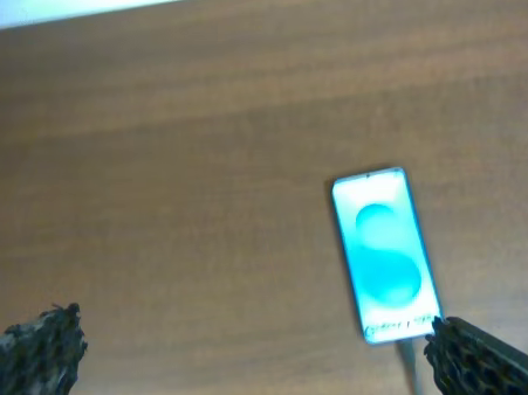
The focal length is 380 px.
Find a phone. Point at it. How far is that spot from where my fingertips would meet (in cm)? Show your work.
Where the fingertips would meet: pixel (259, 333), depth ≈ 9.5 cm
Phone: pixel (396, 297), depth ≈ 35.8 cm
Forward = object depth − fingertip depth = 35.8 − 9.5 = 26.3 cm
Right of the fingertips ≈ 12.6 cm
Down from the fingertips ≈ 5.9 cm
Total distance = √(forward² + right² + down²) = √(26.3² + 12.6² + 5.9²) = 29.8 cm
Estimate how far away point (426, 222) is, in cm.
37.6
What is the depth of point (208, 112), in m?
0.416
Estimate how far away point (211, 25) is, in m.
0.434
